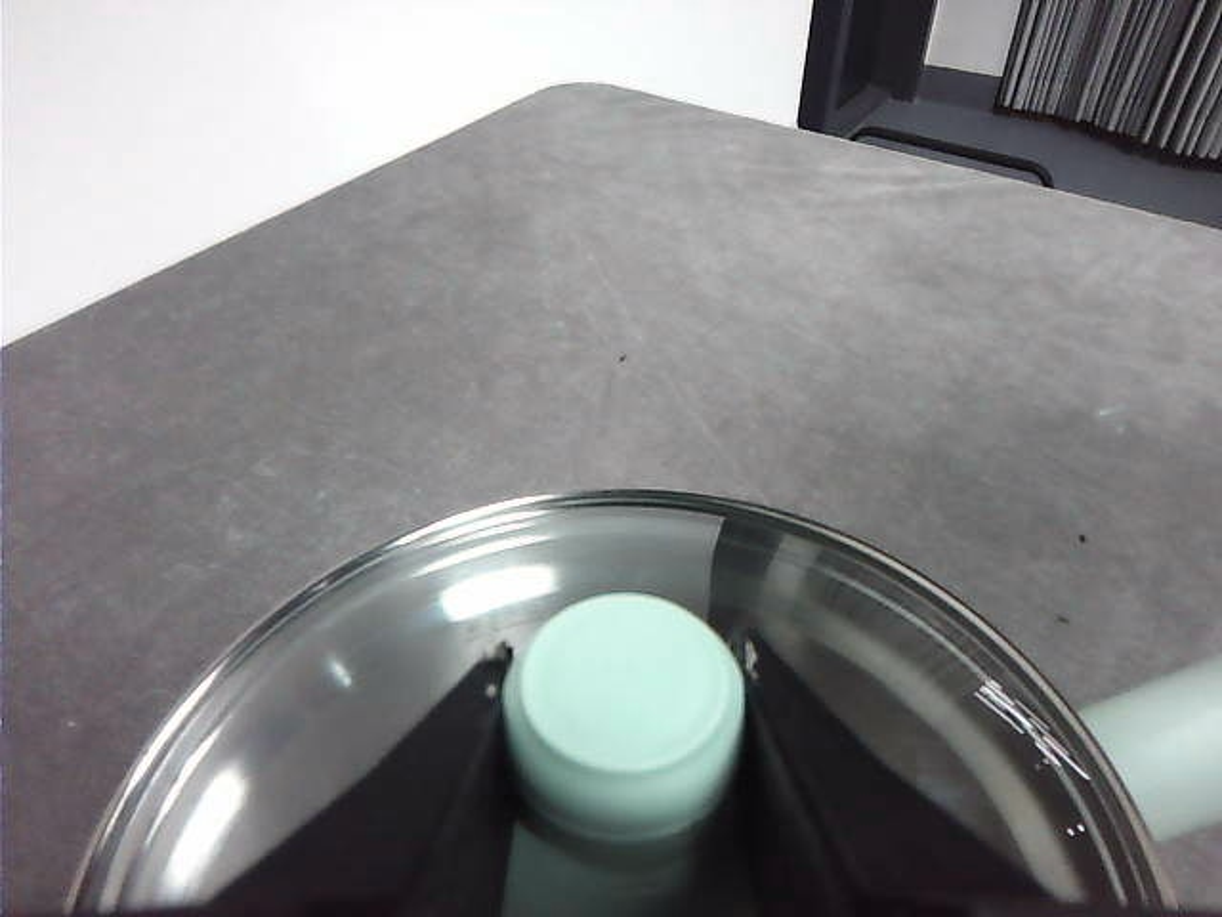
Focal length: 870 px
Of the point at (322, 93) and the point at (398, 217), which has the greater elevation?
the point at (322, 93)
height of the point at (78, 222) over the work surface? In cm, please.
approximately 4.4cm
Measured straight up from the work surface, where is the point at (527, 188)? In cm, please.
approximately 0.0cm
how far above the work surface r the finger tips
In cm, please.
approximately 17.6cm
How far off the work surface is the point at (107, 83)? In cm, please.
approximately 10.9cm
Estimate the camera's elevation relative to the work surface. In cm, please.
approximately 28.0cm
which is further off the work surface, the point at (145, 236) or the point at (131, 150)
the point at (131, 150)
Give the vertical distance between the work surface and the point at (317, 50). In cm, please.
approximately 9.1cm
